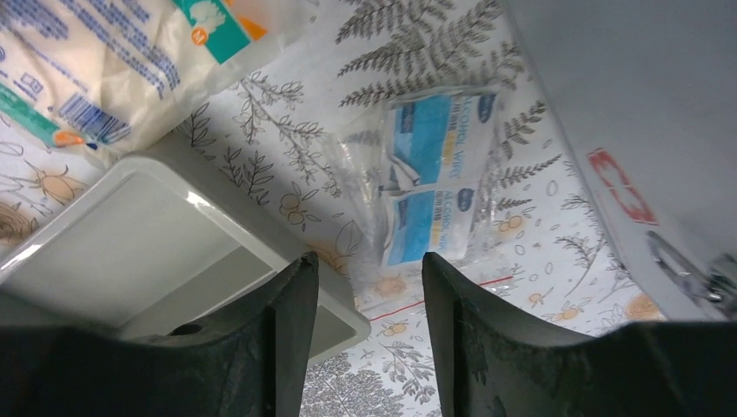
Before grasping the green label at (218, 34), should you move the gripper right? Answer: Nope.
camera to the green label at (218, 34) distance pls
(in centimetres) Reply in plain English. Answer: Estimated at 12cm.
